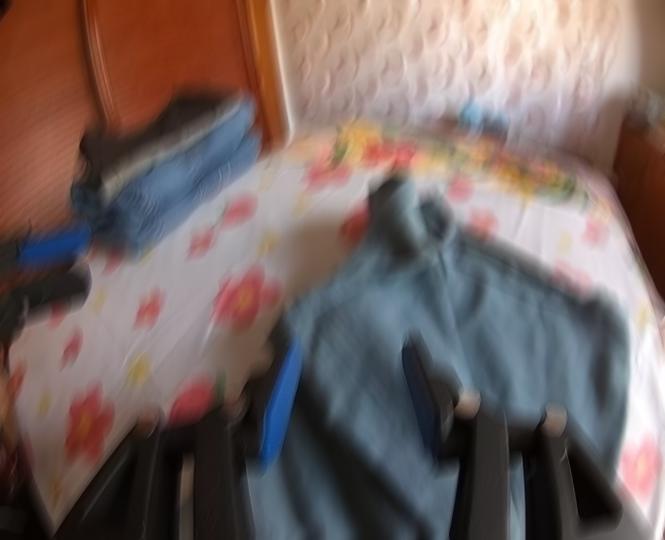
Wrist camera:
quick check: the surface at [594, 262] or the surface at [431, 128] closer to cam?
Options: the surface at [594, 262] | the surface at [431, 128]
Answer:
the surface at [594, 262]
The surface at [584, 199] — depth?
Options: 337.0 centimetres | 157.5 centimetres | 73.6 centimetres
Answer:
73.6 centimetres
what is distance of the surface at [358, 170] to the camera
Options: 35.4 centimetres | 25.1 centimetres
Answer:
35.4 centimetres
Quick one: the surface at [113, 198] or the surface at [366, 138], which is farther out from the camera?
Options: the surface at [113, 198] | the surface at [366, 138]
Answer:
the surface at [366, 138]
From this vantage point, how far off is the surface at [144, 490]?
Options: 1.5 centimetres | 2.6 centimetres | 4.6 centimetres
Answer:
4.6 centimetres
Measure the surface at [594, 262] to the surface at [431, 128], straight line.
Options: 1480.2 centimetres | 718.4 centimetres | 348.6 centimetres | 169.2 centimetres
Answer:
169.2 centimetres
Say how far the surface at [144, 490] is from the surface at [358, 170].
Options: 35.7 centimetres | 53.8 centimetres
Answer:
35.7 centimetres
